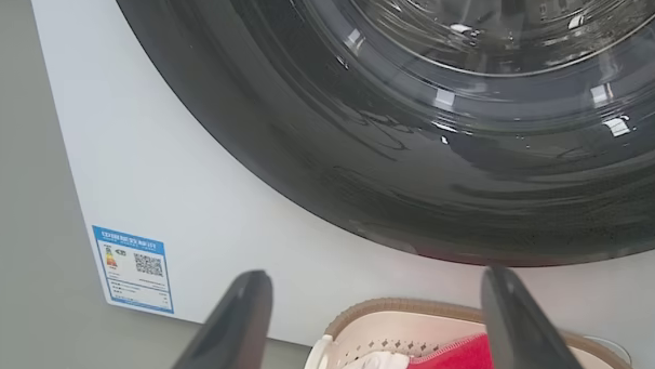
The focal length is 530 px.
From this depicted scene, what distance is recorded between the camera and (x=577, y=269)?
1.373ft

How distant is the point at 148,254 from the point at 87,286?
0.117m

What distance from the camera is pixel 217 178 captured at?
17.06 inches

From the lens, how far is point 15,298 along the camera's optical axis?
0.543 meters

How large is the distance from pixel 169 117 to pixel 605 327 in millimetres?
412

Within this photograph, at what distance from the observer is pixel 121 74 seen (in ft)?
1.289

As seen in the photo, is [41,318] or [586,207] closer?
[586,207]

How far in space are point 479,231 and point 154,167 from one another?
263 mm

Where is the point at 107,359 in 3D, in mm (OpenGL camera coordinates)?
(-214, -171, -513)

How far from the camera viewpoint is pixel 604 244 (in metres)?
0.356

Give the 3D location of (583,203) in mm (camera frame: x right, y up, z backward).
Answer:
(183, -13, -359)

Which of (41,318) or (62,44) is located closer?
(62,44)

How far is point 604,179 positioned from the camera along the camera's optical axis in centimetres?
35.2

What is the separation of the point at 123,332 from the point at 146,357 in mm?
38

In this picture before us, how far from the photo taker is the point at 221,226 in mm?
466

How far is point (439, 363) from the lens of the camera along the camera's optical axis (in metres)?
0.461

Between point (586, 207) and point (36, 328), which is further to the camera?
point (36, 328)

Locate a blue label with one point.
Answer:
(136, 267)
